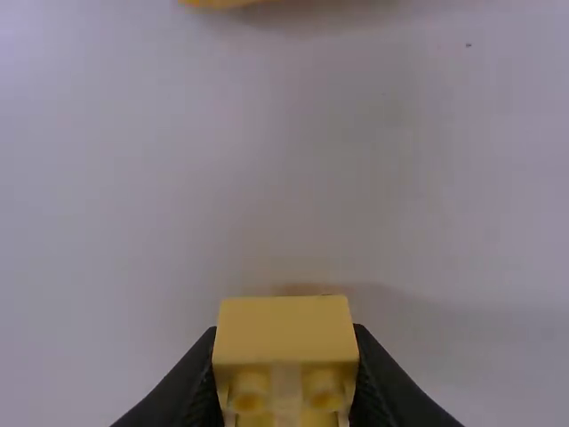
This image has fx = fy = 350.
> How much distance separates the camera from point (x=182, y=72)? Roughly is fine.
83 mm
> Report the depth value at point (x=8, y=138). Roughly is fine.
93 mm
> So how far away from us is point (x=112, y=326) in this picture? Roughly is fine.
113 mm
> Need depth of point (x=472, y=130) from the camera. Roughly is fine.
81 mm
> Which is closer: point (x=165, y=383), point (x=404, y=214)?
Point (x=165, y=383)
> Need depth of point (x=290, y=253) from the camera. Roughly is fine.
97 mm
> How far is it from point (x=290, y=253) over to point (x=165, y=383)? Roughly is fine.
46 mm
